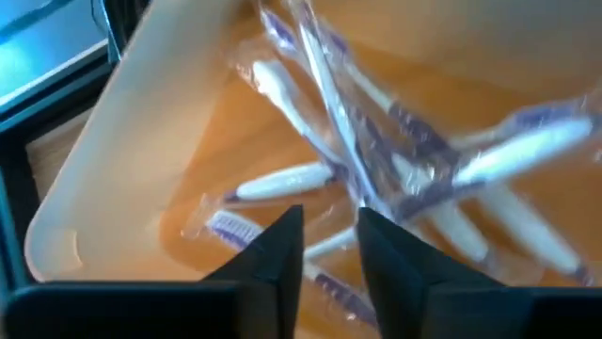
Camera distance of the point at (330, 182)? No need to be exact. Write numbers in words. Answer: one hundred fifty-three millimetres
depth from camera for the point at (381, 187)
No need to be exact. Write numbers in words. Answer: one hundred forty-one millimetres
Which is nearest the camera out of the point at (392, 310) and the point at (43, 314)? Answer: the point at (43, 314)
